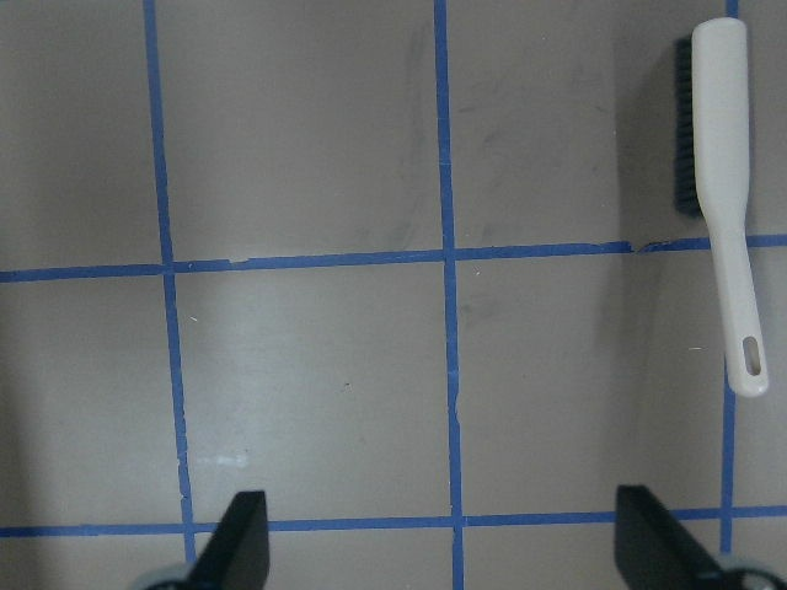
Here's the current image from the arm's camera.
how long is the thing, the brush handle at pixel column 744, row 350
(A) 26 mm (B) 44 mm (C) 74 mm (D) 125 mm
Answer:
(D) 125 mm
